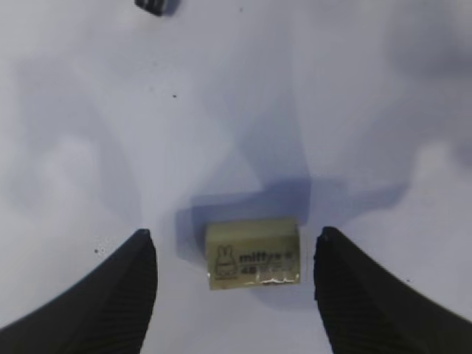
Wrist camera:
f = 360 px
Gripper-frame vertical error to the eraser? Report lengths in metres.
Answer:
0.009 down
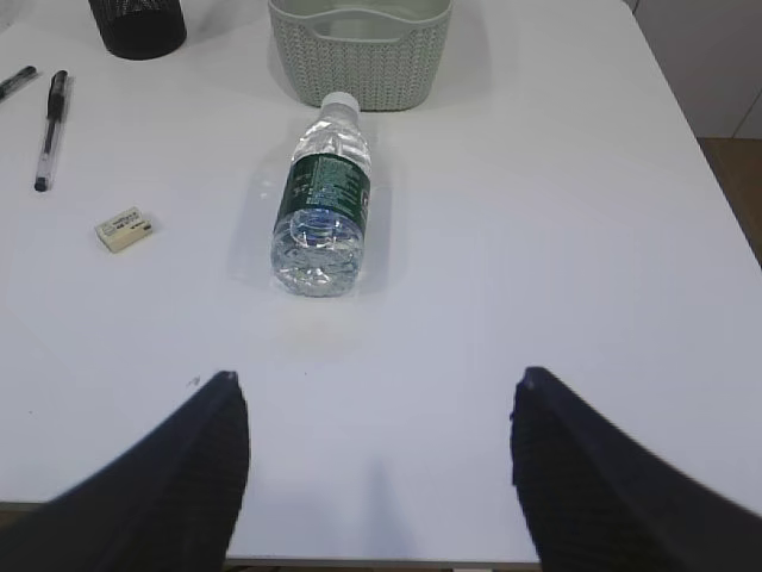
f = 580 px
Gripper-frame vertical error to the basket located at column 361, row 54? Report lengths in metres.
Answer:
0.032 up
